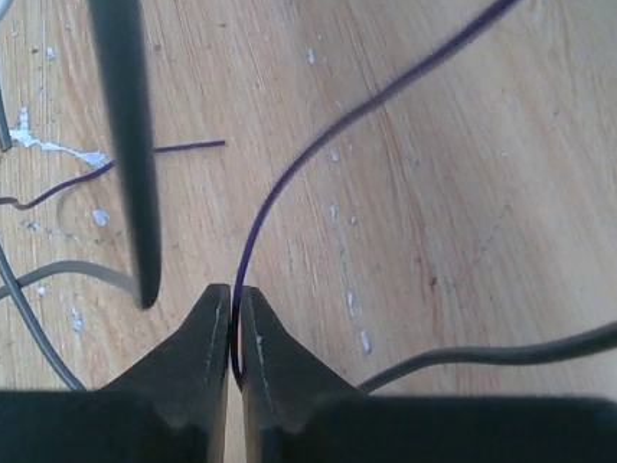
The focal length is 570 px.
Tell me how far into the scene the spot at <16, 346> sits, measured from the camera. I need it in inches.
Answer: Close to 7.0 in.
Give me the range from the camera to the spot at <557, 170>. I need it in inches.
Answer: Somewhere near 11.3 in.
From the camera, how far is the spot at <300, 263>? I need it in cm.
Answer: 22.4 cm from the camera.
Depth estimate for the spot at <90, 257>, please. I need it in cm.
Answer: 19.7 cm, roughly.
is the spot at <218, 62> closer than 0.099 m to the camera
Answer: no
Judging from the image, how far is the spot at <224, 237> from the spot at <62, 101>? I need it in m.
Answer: Roughly 0.084 m in a straight line.
